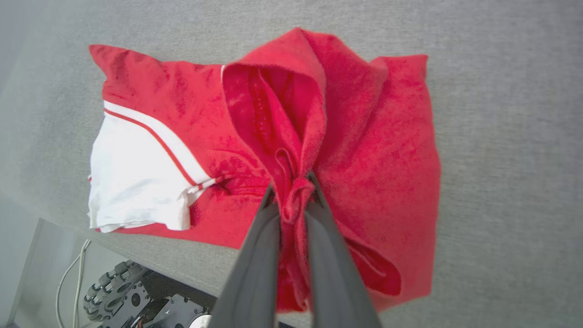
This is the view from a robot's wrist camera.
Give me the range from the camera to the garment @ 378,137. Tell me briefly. About 14.7 cm from the camera.
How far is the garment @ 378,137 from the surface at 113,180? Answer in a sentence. My estimate is 23.4 cm.
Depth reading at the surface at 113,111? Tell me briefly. Looks like 22.0 cm.
